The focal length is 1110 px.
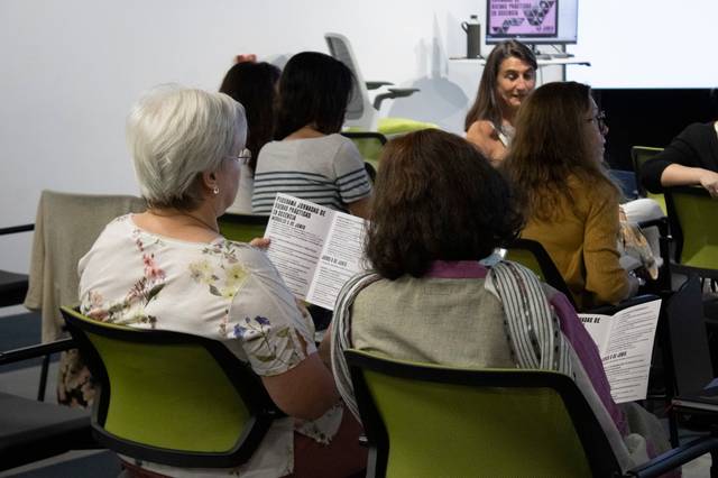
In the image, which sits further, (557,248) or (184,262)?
(557,248)

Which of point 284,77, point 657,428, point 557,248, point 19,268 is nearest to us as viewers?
point 657,428

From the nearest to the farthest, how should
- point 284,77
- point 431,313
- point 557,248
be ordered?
1. point 431,313
2. point 557,248
3. point 284,77

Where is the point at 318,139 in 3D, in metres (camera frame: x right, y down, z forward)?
(-0.14, -0.34, 3.80)

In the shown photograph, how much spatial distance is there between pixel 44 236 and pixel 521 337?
226 centimetres

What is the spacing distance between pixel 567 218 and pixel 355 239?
865mm

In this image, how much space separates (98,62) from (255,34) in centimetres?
145

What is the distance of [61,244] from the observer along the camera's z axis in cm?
363

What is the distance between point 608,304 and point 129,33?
160 inches

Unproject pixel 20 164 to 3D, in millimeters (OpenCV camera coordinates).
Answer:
(-1813, -400, 5961)

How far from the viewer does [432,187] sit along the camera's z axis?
1934 mm

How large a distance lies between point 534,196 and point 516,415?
158 centimetres

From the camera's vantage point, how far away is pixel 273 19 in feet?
25.0

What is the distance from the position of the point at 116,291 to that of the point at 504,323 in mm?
807

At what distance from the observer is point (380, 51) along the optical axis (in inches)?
343

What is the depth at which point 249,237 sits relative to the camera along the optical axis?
130 inches

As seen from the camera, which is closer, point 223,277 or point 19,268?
point 223,277

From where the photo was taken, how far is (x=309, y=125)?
3936mm

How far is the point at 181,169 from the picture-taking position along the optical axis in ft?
7.22

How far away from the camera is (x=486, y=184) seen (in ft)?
6.35

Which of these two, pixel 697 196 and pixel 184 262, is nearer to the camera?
pixel 184 262

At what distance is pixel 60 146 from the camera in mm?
6152

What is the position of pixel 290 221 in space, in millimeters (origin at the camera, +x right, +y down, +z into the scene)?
(-166, -42, 2672)
